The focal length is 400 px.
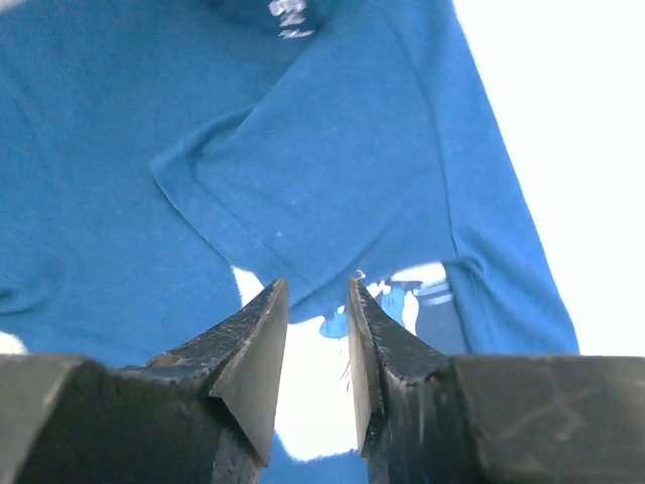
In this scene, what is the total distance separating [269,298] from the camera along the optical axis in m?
0.120

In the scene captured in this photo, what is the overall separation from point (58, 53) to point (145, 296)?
0.546ft

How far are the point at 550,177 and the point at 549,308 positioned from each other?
0.101 metres

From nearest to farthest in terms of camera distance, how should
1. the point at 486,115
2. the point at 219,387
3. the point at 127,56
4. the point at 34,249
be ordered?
1. the point at 219,387
2. the point at 34,249
3. the point at 127,56
4. the point at 486,115

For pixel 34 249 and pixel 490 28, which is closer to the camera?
pixel 34 249

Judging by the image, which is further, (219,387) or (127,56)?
(127,56)

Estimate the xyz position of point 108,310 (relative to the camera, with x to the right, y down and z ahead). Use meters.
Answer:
(-0.139, 0.044, 0.245)

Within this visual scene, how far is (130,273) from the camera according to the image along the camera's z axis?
0.820 ft

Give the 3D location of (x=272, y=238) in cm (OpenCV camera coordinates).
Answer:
(-3.8, -0.1, 26.4)

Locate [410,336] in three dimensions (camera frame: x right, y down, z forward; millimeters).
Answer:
(19, 22, 92)

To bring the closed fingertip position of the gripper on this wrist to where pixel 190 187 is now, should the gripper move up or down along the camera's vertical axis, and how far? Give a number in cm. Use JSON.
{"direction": "up", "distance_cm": 5.3}

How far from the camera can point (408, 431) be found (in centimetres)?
4.7

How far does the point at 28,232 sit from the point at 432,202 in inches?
10.26

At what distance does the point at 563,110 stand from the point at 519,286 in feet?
0.488

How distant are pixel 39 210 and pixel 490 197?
30.0 centimetres

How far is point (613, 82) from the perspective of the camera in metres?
0.320

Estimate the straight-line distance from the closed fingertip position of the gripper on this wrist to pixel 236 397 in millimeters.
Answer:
80

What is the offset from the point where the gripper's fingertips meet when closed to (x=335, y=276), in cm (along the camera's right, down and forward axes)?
(0.8, 0.6, 11.7)

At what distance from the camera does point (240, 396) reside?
0.074 m

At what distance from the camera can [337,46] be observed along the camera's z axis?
270 millimetres

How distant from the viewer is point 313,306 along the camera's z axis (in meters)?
0.267

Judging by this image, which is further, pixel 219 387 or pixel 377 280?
pixel 377 280

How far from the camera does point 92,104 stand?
10.04 inches

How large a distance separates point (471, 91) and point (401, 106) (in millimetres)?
56

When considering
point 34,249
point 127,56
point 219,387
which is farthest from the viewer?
point 127,56

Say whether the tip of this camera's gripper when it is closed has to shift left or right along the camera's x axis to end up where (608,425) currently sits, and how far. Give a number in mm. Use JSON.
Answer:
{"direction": "right", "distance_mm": 27}

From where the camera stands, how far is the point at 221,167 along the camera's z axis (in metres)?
0.262
